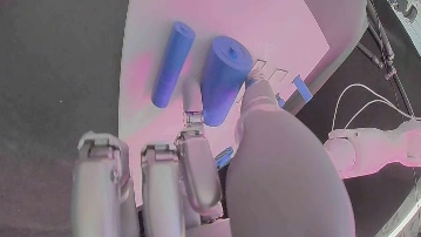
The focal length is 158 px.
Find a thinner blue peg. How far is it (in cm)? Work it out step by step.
Location: (171, 64)
Opposite edges: (158, 107), (186, 24)
Apparent span = √((186 − 158)² + (107 − 24)²) = 88 px
Physical span ≈ 4.9 cm
Depth = focal length × physical span / apparent span = 158 × 4.9 / 88 = 8.8 cm
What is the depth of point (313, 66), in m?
0.317
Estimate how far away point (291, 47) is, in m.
0.191
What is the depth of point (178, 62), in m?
0.089
